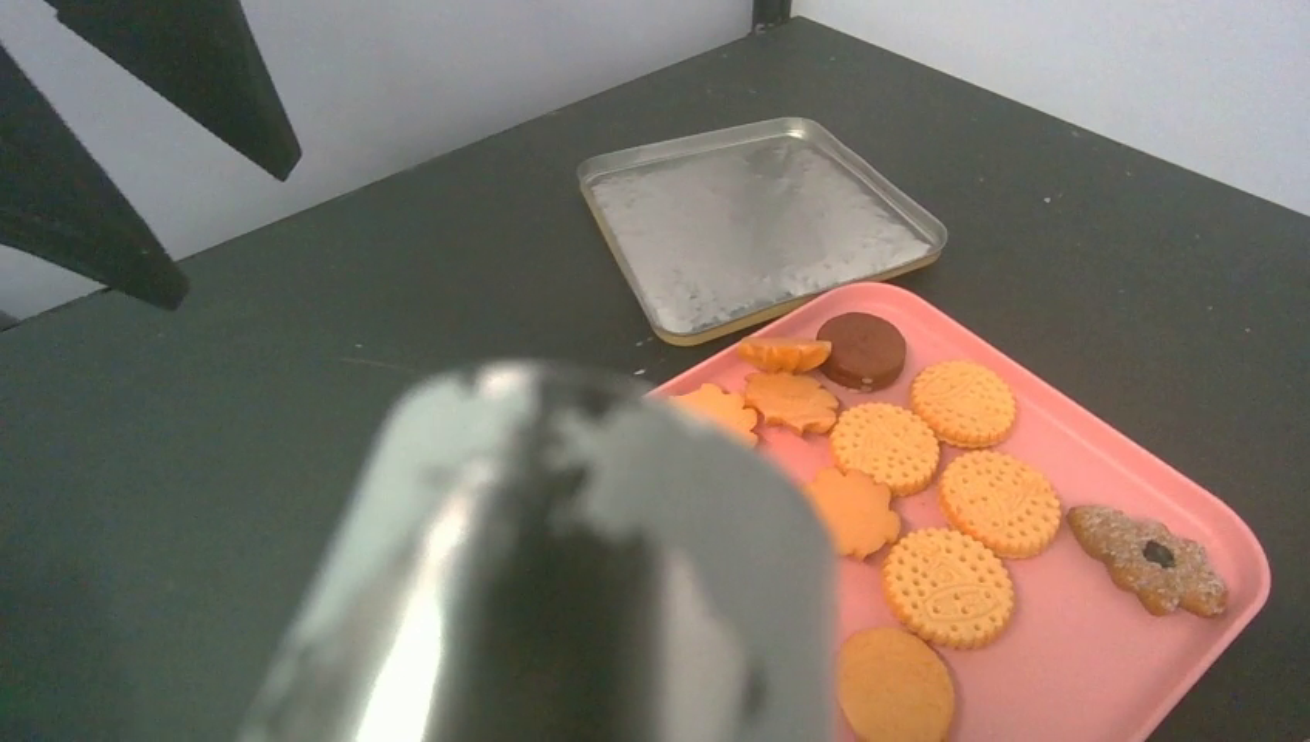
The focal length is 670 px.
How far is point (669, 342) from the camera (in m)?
0.363
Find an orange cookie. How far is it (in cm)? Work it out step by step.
Location: (884, 444)
Edges: (838, 422), (935, 469)
Apparent span = sqrt((935 - 838)**2 + (469 - 422)**2) = 108 px
Real span ~ 4.6 cm
Distance from the camera = focal length * real span / apparent span = 670 * 4.6 / 108 = 28.5 cm
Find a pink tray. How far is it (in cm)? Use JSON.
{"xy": [1089, 668], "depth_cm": 23.9}
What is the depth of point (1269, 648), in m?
0.243
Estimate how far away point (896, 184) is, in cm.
45.5
